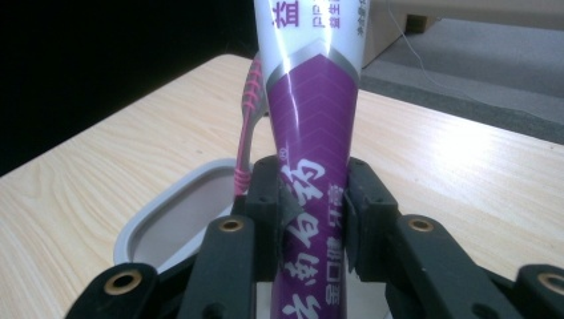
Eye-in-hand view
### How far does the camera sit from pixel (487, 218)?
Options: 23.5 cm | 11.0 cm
23.5 cm

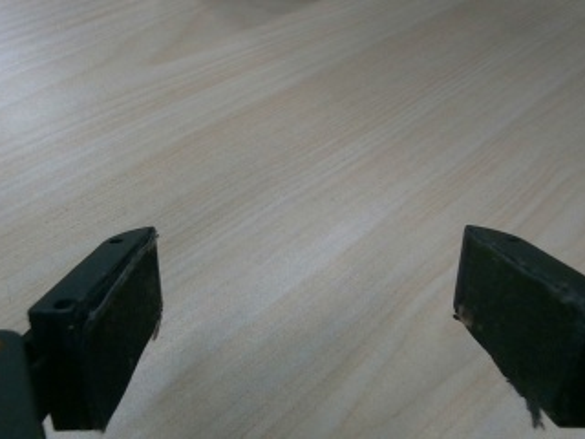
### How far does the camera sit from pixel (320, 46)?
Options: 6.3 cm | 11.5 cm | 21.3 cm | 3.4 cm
21.3 cm

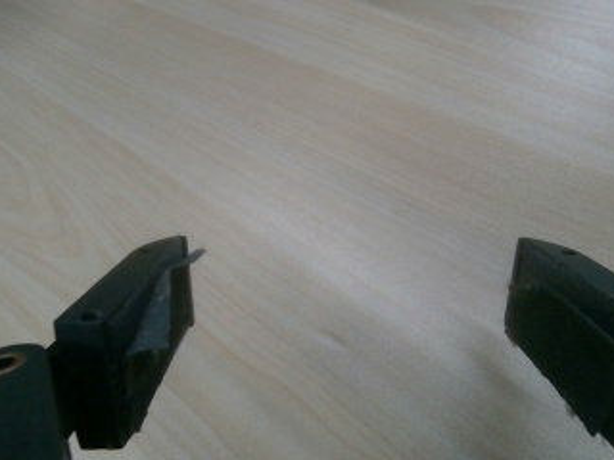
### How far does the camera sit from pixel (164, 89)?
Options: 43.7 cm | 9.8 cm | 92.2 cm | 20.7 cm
20.7 cm

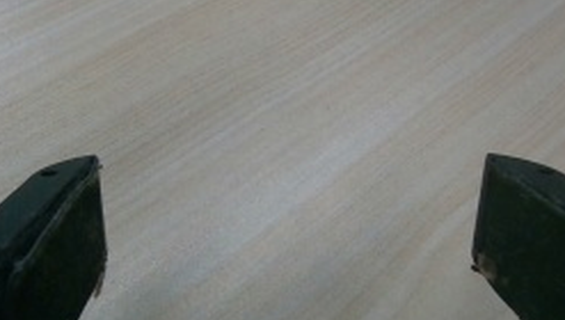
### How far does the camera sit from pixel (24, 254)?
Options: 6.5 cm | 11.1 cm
6.5 cm

